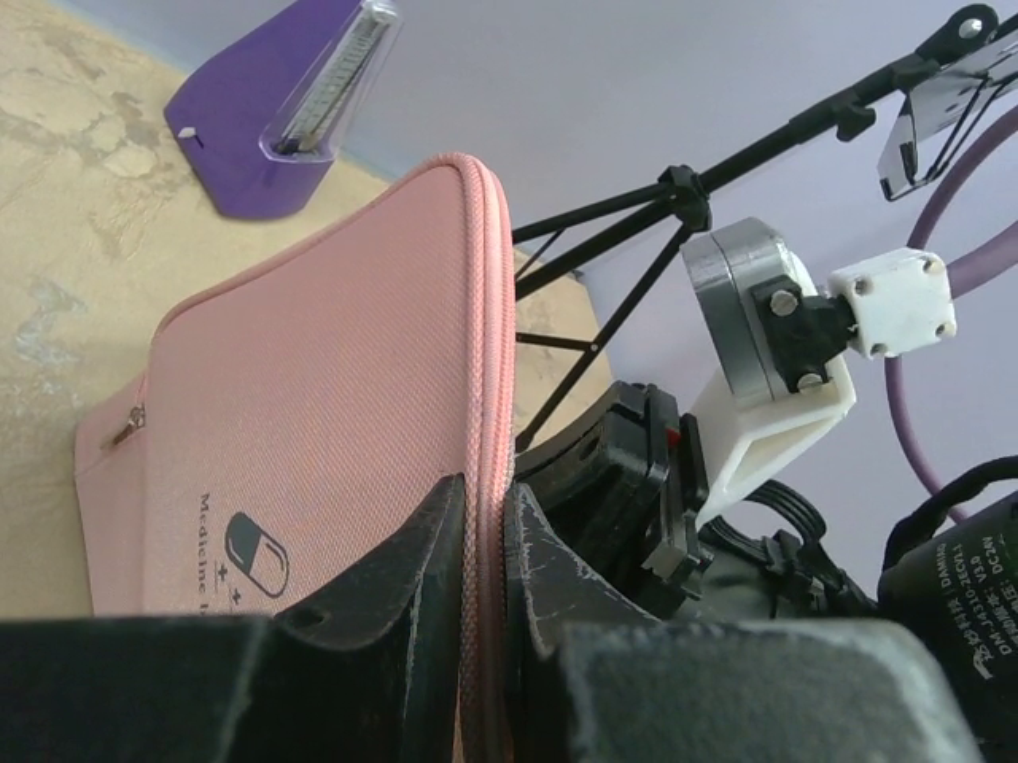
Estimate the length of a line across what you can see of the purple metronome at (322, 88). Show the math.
Physical size ~ 18.5 cm
Endpoints: (196, 173), (392, 42)
Size in the image = sqrt((392 - 196)**2 + (173 - 42)**2) = 236 px
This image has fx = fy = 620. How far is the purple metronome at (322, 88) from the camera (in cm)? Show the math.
Depth = focal length * physical size / size in the image = 620 * 18.5 / 236 = 48.6 cm
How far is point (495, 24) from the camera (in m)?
0.60
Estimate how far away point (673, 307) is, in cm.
96.7
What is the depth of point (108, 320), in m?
0.40
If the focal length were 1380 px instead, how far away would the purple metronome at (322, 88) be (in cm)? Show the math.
Depth = focal length * physical size / size in the image = 1380 * 18.5 / 236 = 108.2 cm
